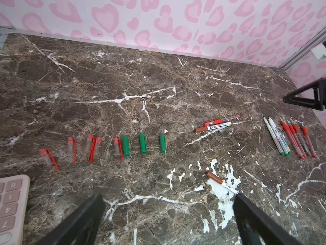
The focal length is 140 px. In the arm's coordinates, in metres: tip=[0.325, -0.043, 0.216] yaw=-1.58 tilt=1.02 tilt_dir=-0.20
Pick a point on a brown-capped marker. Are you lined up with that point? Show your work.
Brown-capped marker: pixel (213, 127)
Going straight down, the gripper lands at: (134, 205)
Offset right in the picture: about 0.207 m
Offset up in the picture: about 0.186 m
Picture right, in the arm's axes = (cos(yaw), sin(yaw)) = (cos(-1.58), sin(-1.58)) = (-0.009, -1.000)
Picture up, in the arm's axes = (-sin(yaw), cos(yaw)) = (1.000, -0.009)
Move = offset right * picture right + offset up * picture up = 0.207 * (-0.009, -1.000) + 0.186 * (1.000, -0.009) = (0.184, -0.209) m
Goal = tip + move = (0.325, -0.043) + (0.184, -0.209) = (0.509, -0.252) m
Length of the move = sqrt(0.184^2 + (-0.209)^2) = 0.278 m
Lined up (within 0.02 m)? 0.278 >= 0.02, so no
